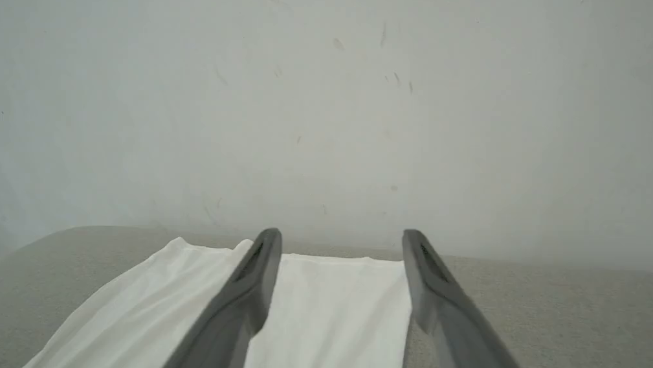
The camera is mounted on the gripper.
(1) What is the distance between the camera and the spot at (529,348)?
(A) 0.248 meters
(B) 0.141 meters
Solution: A
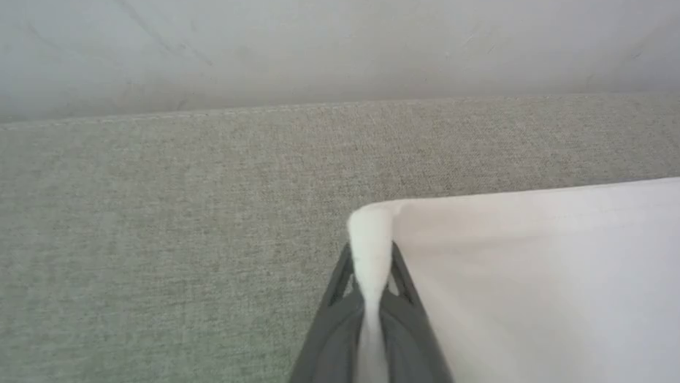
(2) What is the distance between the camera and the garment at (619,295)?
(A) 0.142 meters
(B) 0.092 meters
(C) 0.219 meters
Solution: A
